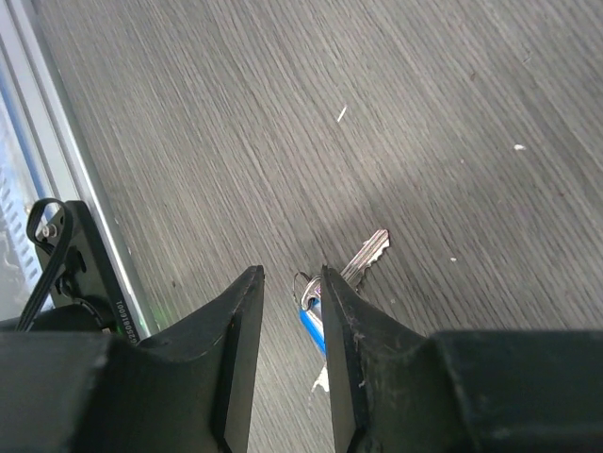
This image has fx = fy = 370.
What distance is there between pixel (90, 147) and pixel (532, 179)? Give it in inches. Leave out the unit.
10.4
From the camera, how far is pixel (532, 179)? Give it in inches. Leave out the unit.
4.9
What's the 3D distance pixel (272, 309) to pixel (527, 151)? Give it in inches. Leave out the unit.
5.0
